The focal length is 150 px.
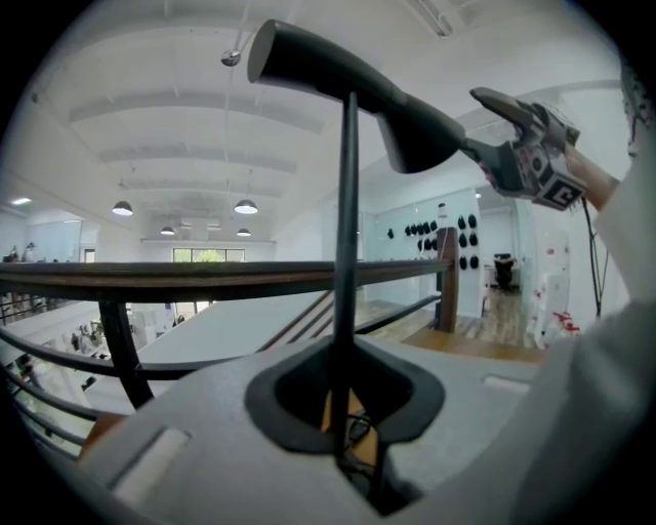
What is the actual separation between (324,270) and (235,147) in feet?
13.98

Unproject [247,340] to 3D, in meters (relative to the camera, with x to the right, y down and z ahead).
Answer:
(-0.972, 0.889, 1.478)

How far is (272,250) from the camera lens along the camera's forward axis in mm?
6233

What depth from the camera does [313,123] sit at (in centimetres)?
258.9

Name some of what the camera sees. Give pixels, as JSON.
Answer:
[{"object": "thin black lamp stem", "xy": [349, 235]}]

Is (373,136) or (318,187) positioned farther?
(318,187)

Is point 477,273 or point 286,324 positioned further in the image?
point 477,273

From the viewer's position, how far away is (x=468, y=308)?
255.7cm

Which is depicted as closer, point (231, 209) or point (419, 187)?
point (419, 187)

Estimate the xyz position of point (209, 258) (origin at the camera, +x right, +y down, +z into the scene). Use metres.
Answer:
(-4.778, -0.091, 4.963)

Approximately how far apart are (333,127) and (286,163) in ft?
5.75

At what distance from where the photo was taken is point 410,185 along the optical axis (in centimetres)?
341.7

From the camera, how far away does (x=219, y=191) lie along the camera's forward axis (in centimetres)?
383.0

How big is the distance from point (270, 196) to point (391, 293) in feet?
15.56

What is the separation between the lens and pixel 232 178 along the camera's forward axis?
3.66 meters

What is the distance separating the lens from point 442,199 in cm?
294.8

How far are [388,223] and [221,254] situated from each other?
6.06 metres

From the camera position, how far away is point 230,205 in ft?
15.68
